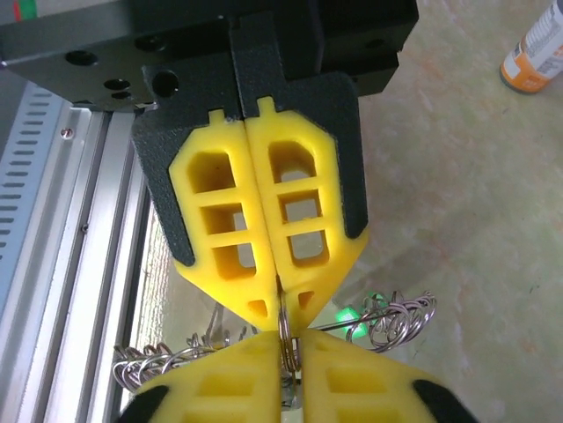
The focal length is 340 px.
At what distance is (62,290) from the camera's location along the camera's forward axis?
272 mm

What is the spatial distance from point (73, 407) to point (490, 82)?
498mm

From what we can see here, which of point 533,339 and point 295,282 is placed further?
point 533,339

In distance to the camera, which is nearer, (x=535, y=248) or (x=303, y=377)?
(x=303, y=377)

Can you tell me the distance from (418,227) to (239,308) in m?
0.255

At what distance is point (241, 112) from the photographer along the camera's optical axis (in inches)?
3.08

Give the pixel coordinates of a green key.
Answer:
(352,315)

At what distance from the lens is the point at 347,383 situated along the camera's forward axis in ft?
0.235

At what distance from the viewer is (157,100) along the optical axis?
81mm

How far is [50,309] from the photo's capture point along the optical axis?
266mm

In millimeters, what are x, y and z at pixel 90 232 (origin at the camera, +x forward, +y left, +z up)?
(292, 166, -17)

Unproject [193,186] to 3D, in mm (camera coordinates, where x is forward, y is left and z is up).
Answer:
(82, 22, 6)

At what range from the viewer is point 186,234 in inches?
3.38

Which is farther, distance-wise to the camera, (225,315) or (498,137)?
(498,137)

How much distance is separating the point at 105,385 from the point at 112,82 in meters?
0.246

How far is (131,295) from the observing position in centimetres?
27.6

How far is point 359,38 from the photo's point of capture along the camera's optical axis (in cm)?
9.7

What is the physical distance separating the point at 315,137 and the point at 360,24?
4.1 centimetres
